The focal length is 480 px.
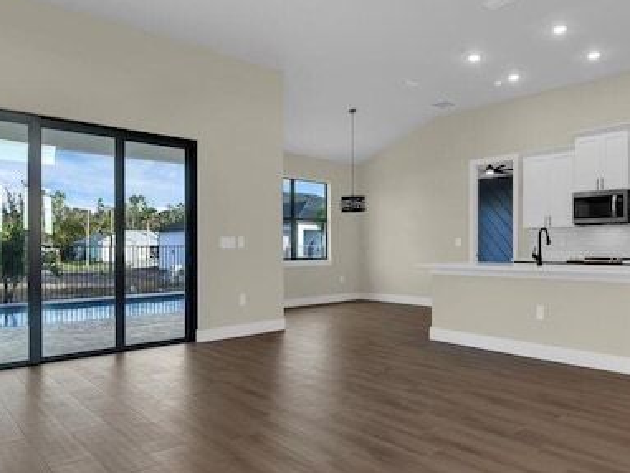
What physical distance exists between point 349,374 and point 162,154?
332 cm

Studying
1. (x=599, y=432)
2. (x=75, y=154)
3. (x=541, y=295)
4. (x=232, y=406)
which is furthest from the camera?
(x=75, y=154)

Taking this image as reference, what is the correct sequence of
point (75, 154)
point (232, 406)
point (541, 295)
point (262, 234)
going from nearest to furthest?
point (232, 406) → point (541, 295) → point (75, 154) → point (262, 234)

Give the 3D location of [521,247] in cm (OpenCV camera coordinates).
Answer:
(317, 16, 693)

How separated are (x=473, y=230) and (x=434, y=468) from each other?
237 inches

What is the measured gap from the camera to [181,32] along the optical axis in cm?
545

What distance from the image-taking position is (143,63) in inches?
216

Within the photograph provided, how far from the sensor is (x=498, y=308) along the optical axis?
15.6ft

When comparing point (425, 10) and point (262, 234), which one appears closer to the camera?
point (425, 10)

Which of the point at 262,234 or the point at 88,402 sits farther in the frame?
the point at 262,234

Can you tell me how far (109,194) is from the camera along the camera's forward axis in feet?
17.5

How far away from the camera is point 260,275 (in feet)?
20.6

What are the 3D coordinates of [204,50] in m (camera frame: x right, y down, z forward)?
(-1.24, -2.16, 5.87)

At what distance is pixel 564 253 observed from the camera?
6441mm

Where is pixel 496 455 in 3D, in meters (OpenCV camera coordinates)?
(0.95, 1.14, 2.34)

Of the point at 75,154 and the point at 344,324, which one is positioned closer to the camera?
the point at 75,154

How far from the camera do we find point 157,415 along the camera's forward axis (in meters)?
3.23

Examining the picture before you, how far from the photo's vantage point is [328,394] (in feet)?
11.6

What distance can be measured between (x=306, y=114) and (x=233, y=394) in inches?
208

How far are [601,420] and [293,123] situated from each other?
21.6 feet

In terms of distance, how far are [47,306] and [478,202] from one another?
6.59 m

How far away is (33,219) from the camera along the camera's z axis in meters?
4.86

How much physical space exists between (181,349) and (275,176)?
2.46 meters
